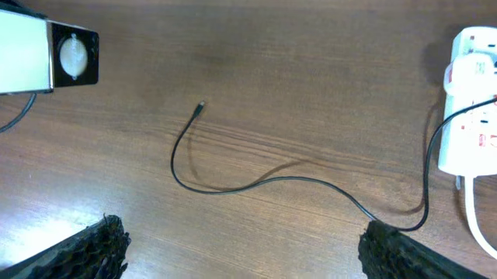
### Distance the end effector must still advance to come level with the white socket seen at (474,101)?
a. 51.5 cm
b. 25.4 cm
b

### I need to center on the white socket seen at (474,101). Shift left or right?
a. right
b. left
a

